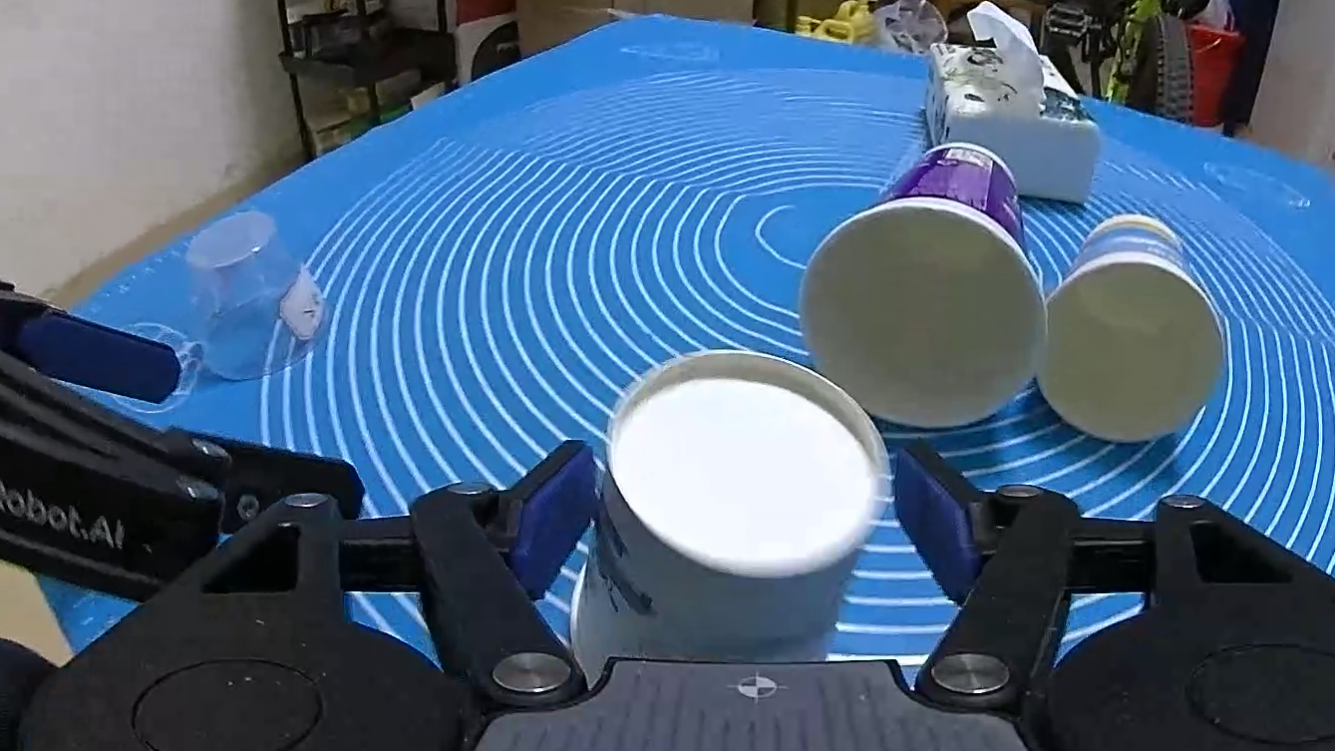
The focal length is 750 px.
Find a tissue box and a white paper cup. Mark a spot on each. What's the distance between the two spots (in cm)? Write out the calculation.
Tissue box: pixel (1009, 121), depth: about 38.1 cm
White paper cup: pixel (747, 513), depth: about 11.4 cm
Offset in the image plane: about 18.8 cm
Depth offset = 38.1 - 11.4 = 26.7 cm
Straight-line distance = sqrt(offset in the image plane^2 + depth offset^2) = sqrt(18.8^2 + 26.7^2) = 32.7 cm
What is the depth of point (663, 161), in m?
0.42
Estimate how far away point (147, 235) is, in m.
1.03
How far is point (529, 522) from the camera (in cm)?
10.4
